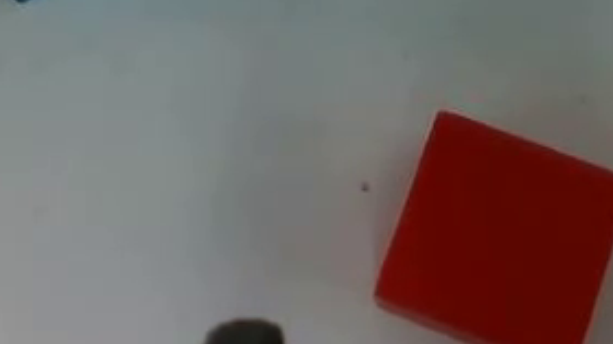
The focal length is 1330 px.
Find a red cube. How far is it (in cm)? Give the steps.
Position in the image: (511, 222)
Edge pixels: (405, 208), (601, 277)
Size in pixels = √((601 - 405)² + (277 - 208)²) = 208 px
True size ≈ 4.8 cm
Distance from the camera = focal length × true size / size in pixels = 1330 × 4.8 / 208 = 30.7 cm
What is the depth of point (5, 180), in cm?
36.8
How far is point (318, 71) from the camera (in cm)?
37.3
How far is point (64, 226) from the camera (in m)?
0.36
